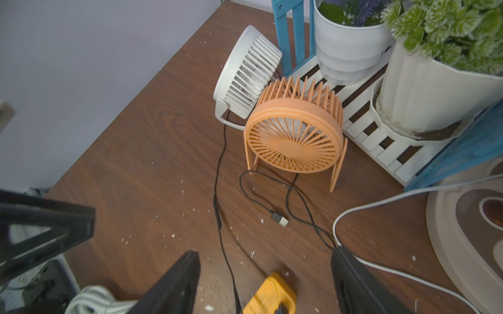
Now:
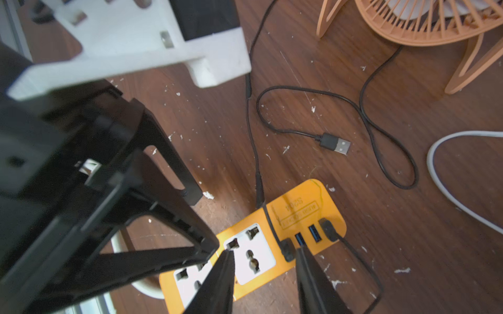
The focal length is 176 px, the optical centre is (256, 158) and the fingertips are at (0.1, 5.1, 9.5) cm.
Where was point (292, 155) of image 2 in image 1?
[257, 257]
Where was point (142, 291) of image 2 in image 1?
out of view
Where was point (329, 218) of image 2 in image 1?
[284, 302]
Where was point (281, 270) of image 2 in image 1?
out of view
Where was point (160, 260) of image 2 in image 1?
out of view
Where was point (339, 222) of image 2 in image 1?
[290, 302]
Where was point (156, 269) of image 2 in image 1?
out of view
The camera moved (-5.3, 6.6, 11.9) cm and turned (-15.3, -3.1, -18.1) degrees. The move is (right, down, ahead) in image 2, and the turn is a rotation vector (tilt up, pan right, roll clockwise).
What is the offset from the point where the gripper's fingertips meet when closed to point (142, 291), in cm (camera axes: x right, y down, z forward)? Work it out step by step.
In image 1: out of view, so can't triangulate
Depth by eye ≈ 17.7 cm
Right of the camera ≈ -11.6 cm
Down from the camera ≈ 12.5 cm
From the fingertips = (right, down, depth) - fingertips = (-11.6, 12.5, 17.7) - (0.1, 5.1, 9.5) = (-11.7, 7.4, 8.2) cm
Would the fingertips close on that exact spot? no
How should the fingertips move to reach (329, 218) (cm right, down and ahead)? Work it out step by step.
In image 1: (284, 302)
Lens distortion: small
Corrected for the turn = (284, 302) rotated by (15.3, 3.1, 18.1) degrees = (256, 240)
Shift in x = 256 - 329 = -73 px
Pixels from centre = 256 - 256 = 0 px
Depth = (focal length · move right - pixels from centre · move ahead) / shift = (176 · (-5.3) - 0 · 11.9) / (-73) = (-932.8 - 0) / (-73) = -932.8 / (-73) = 12.8 cm
Right of the camera ≈ 5.3 cm
Down from the camera ≈ 4.1 cm
From the fingertips = (right, down, depth) - fingertips = (5.3, 4.1, 12.8) - (0.1, 5.1, 9.5) = (5.2, -1.0, 3.3) cm
Would the fingertips close on that exact spot? no
